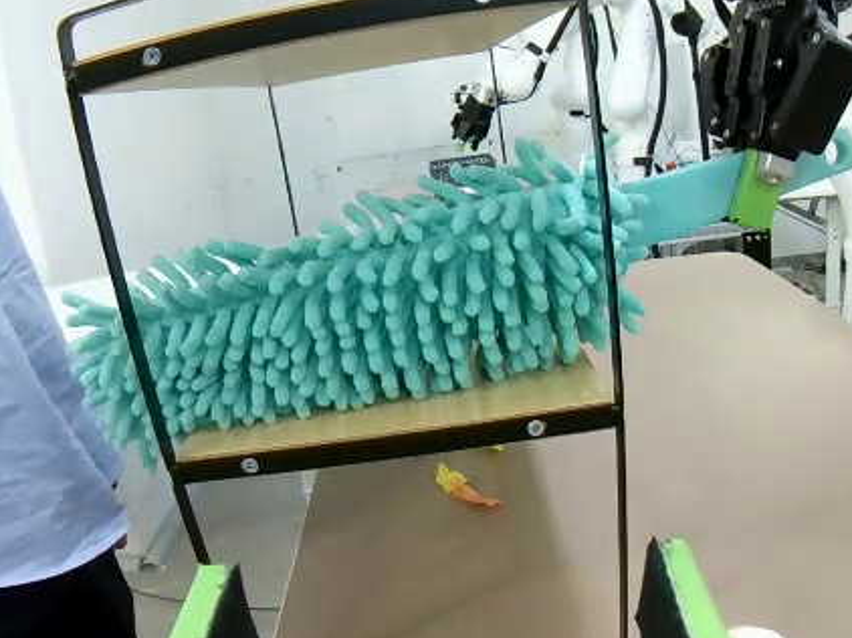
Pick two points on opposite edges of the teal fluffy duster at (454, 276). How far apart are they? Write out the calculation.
Real size: about 22.3 cm
Edge pixels: (149, 361), (639, 226)
Size in the image = sqrt((639 - 149)^2 + (361 - 226)^2) = 508 px
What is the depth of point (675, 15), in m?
2.11
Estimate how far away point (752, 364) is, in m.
0.68
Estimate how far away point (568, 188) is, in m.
0.28
